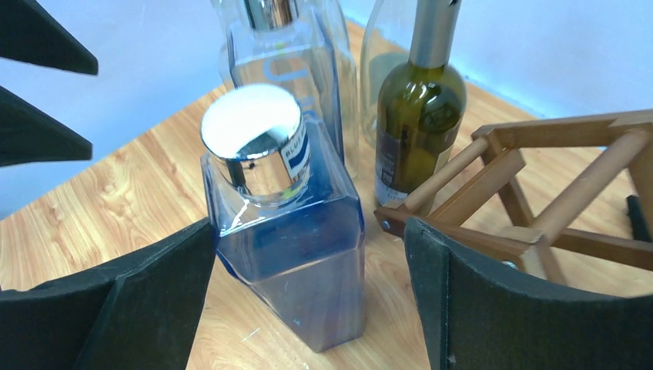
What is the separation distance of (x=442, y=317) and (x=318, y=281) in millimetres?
82

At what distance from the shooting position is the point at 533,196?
41.9 cm

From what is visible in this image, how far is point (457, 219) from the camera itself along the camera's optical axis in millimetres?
244

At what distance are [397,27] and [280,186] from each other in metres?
0.509

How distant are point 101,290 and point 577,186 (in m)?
0.201

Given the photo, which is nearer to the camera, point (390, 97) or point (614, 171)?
point (614, 171)

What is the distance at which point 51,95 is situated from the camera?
1.563 feet

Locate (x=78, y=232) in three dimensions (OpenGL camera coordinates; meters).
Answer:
(-0.345, -0.069, -0.461)

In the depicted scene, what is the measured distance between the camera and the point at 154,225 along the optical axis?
1.493 feet

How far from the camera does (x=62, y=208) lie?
1.598ft

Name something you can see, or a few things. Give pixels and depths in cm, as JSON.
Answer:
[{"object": "brown wooden lattice rack", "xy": [593, 181], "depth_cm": 16.6}]

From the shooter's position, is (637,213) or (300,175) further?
(637,213)

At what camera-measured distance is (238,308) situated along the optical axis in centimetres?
38.1

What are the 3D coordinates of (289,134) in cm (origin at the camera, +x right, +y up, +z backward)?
(-1.0, 1.5, -10.2)

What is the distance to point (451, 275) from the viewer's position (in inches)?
3.74

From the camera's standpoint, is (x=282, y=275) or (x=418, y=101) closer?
(x=282, y=275)

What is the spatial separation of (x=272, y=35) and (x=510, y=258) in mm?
166

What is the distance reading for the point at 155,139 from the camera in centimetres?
54.7
